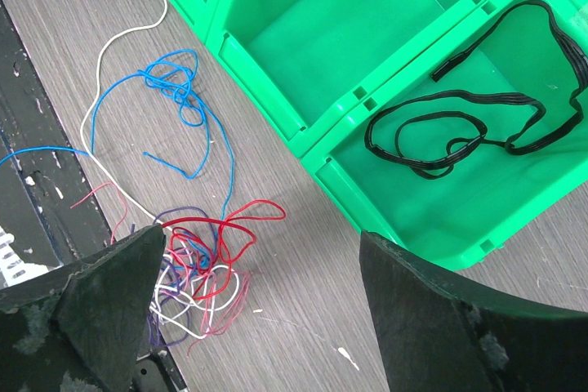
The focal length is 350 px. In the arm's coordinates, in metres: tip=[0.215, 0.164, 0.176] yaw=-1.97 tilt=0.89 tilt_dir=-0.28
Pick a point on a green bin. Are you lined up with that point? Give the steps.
Green bin: at (451, 216)
Going straight down, the gripper lands at: (289, 216)
Offset right in the picture ≈ 0.130 m
Offset up in the picture ≈ 0.003 m
Picture right, in the arm's axes = (cos(yaw), sin(yaw)) = (cos(-1.97), sin(-1.97)) = (-0.389, -0.921)
Picture up, in the arm's axes = (-sin(yaw), cos(yaw)) = (0.921, -0.389)
Move = offset right × picture right + offset up × picture up = 0.130 × (-0.389, -0.921) + 0.003 × (0.921, -0.389) = (-0.048, -0.121) m
Goal = tip + move = (0.215, 0.164) + (-0.048, -0.121) = (0.167, 0.043) m
Length of the move = √((-0.048)² + (-0.121)²) = 0.130 m
Lined up (within 0.02 m)? 0.130 ≥ 0.02, so no
